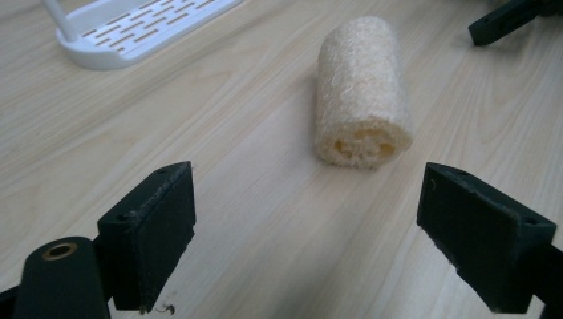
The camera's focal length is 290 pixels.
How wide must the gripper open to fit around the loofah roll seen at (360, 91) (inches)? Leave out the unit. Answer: 1.7
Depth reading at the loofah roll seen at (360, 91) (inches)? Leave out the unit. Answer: 5.4
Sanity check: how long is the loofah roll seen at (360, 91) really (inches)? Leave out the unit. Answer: 3.4
